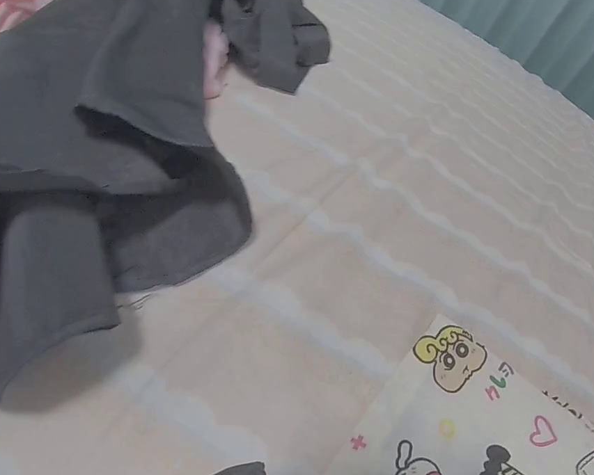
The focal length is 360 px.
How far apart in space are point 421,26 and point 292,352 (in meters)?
0.803

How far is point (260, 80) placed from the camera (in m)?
0.373

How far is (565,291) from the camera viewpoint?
10.75 inches

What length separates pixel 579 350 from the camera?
8.92 inches

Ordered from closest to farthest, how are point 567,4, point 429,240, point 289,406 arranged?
point 289,406 → point 429,240 → point 567,4

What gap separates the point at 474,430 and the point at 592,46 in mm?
1399

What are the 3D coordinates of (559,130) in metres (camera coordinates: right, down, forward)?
(0.505, -0.241, 0.591)

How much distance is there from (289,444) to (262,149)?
0.224 metres

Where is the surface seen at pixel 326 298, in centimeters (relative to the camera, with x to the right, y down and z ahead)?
(1.7, 3.7, 22.1)

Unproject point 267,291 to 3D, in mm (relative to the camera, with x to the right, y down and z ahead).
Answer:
(-18, 31, 217)

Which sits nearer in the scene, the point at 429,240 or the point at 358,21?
the point at 429,240

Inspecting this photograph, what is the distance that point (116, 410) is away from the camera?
0.162 meters

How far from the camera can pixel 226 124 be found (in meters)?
0.318

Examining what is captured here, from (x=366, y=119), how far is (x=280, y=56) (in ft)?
0.357

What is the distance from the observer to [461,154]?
0.386 m

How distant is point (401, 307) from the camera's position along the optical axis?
22.6 cm

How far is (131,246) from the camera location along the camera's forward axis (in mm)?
218

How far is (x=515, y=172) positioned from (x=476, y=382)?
320 mm

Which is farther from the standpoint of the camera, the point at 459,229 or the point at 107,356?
the point at 459,229

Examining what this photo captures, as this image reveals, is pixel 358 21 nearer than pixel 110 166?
No

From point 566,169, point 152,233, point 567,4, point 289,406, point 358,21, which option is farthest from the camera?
point 567,4

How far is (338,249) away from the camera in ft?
0.819

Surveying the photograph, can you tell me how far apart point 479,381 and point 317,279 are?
12.2 cm
